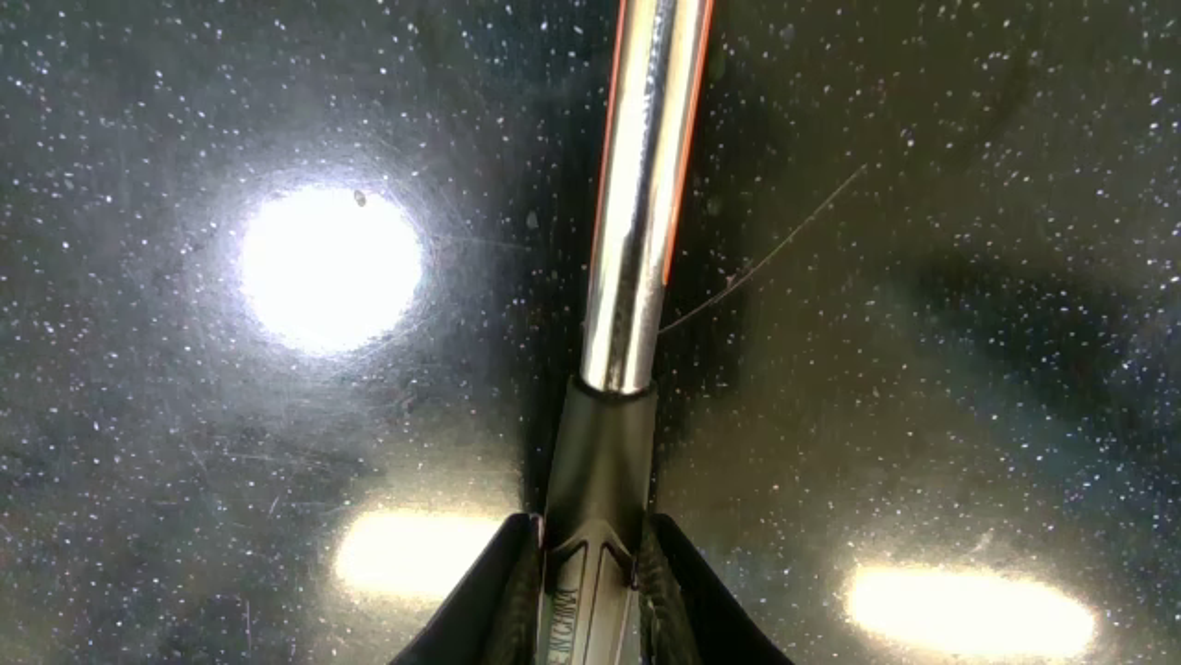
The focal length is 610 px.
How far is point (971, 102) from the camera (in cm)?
7.9
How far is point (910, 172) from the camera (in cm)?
8.2
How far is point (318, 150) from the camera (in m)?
0.082
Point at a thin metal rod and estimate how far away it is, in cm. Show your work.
Pixel: (670, 71)
Endpoints: (601, 188), (679, 199)
Span in pixels = sqrt((679 - 601)^2 + (199 - 188)^2) = 79 px
True span: about 1.0 cm
Distance from the camera = focal length * true span / span in pixels = 610 * 1.0 / 79 = 7.7 cm
